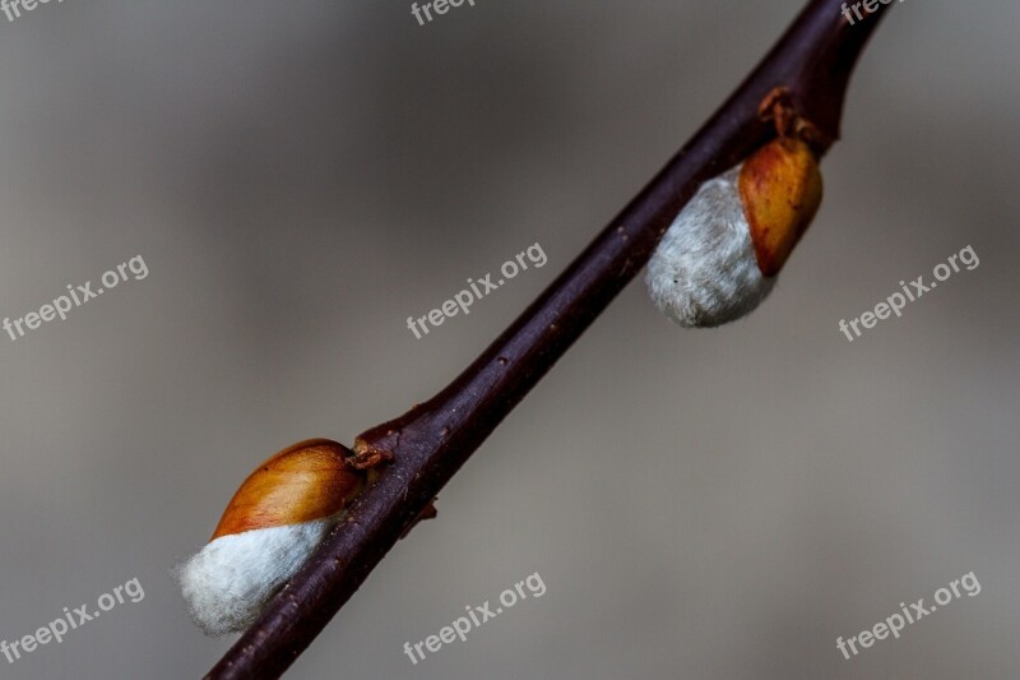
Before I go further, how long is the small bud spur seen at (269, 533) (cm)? about 1.1 centimetres
